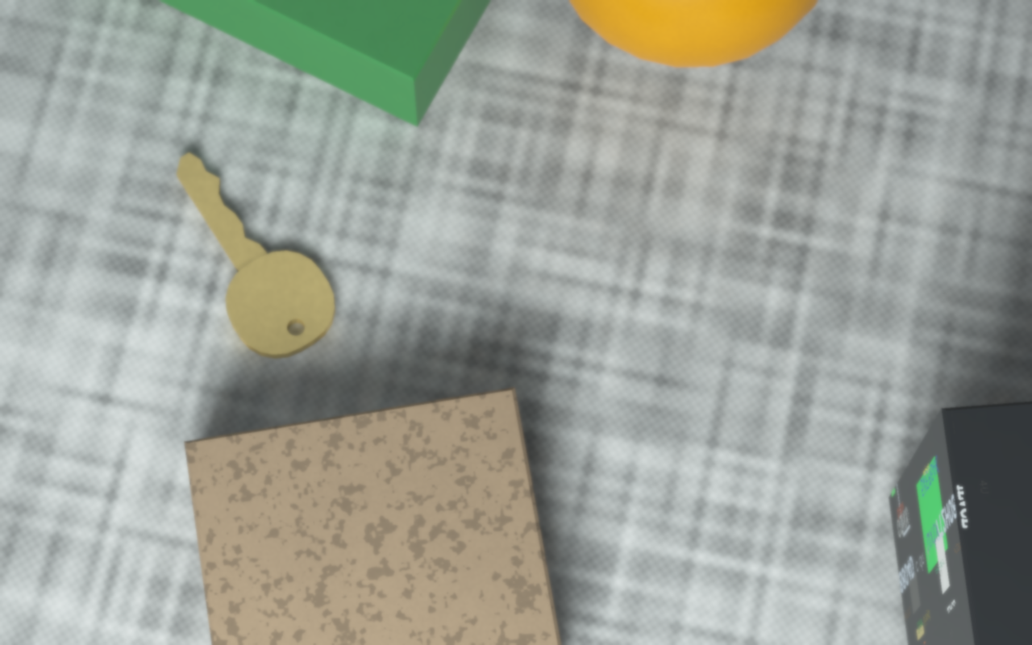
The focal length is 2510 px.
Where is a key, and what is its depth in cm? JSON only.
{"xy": [262, 277], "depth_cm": 56.5}
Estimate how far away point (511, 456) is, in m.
0.533
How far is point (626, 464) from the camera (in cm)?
55.5
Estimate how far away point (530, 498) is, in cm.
53.0
